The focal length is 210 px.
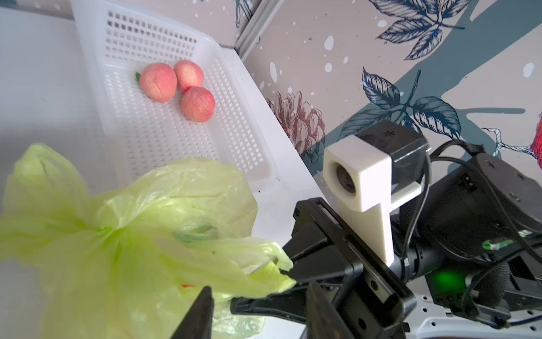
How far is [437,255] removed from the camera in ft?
0.64

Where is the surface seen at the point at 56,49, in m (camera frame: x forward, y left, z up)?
(0.344, 0.366, 0.191)

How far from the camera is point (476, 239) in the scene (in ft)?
0.53

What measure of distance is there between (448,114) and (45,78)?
2.646ft

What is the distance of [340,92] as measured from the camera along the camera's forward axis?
66.6 cm

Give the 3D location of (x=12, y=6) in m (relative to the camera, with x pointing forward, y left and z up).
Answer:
(0.353, 0.458, 0.269)

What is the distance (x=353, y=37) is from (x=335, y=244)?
2.038 feet

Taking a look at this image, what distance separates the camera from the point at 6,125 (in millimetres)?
258

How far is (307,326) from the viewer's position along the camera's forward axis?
95 millimetres

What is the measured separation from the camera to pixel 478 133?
525 millimetres

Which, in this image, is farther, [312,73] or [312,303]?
[312,73]

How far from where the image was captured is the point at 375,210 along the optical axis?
13.5 centimetres

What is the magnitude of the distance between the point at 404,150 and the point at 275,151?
1.711 feet

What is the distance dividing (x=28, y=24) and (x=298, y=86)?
636 millimetres

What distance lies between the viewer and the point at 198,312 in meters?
0.07

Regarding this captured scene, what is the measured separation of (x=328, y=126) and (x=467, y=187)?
565mm

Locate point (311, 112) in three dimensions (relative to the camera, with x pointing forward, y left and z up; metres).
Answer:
(0.733, -0.131, 0.177)

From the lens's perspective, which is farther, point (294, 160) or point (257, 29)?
point (257, 29)

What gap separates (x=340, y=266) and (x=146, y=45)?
48.4cm

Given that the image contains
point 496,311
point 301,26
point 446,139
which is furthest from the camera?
point 301,26

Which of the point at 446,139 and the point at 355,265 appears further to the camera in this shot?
the point at 446,139

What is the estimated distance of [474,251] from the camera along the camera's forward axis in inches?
6.48

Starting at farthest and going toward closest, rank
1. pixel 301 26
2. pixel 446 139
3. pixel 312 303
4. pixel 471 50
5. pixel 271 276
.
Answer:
pixel 301 26 → pixel 446 139 → pixel 471 50 → pixel 271 276 → pixel 312 303
